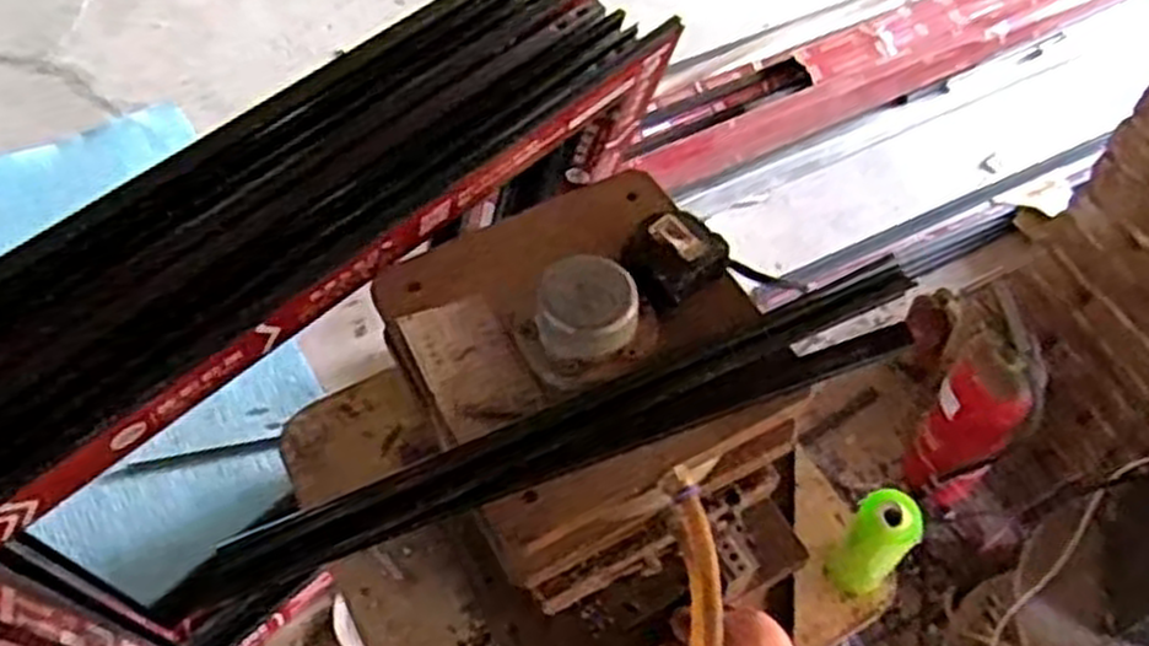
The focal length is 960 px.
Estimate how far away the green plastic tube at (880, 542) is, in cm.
78.3
